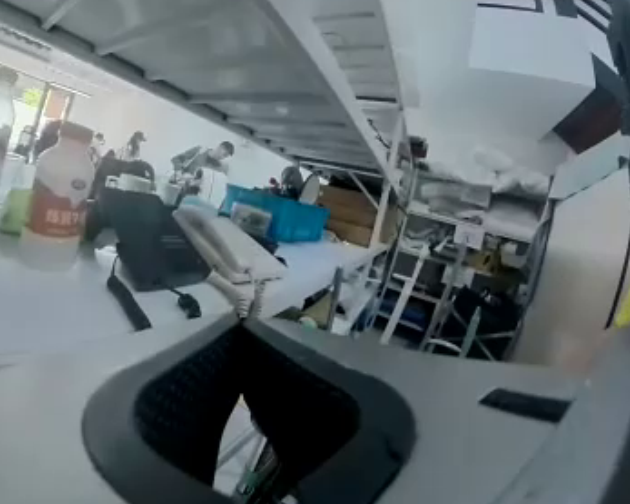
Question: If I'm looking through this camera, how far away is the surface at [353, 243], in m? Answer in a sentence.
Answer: Seen from the camera, the surface at [353, 243] lies at a depth of 1.56 meters.

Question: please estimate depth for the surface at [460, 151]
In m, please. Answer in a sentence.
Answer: From the lens, the surface at [460, 151] is about 2.80 meters away.

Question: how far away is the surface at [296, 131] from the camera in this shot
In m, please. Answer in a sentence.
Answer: The camera's distance to the surface at [296, 131] comes out to 0.98 meters.

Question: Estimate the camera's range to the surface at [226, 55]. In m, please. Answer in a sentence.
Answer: From the viewpoint of this photo, the surface at [226, 55] is 0.42 meters away.

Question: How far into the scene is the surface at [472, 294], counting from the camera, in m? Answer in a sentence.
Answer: The depth at the surface at [472, 294] is 2.19 meters.

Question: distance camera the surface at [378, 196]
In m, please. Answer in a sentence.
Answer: The estimated depth of the surface at [378, 196] from the camera is 1.59 meters.

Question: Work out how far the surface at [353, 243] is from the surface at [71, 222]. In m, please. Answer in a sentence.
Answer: The vector from the surface at [353, 243] to the surface at [71, 222] has a length of 1.42 meters.

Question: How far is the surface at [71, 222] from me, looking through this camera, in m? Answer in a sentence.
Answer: From the lens, the surface at [71, 222] is about 0.22 meters away.

